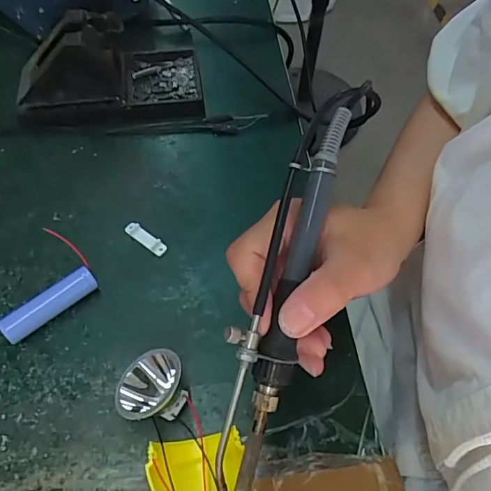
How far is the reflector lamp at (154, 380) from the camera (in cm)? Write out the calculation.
Edge pixels: (150, 350), (150, 417)
True size ≈ 4.0 cm
Apparent size = 417 − 350 = 67 px
Focal length ≈ 470 px
Distance = focal length × true size ÷ apparent size = 470 × 4.0 ÷ 67 = 28.1 cm
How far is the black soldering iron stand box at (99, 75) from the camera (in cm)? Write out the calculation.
Edge pixels: (20, 75), (199, 66)
True size ≈ 15.4 cm
Apparent size = √((199 − 20)² + (75 − 66)²) = 179 px
Distance = focal length × true size ÷ apparent size = 470 × 15.4 ÷ 179 = 40.4 cm
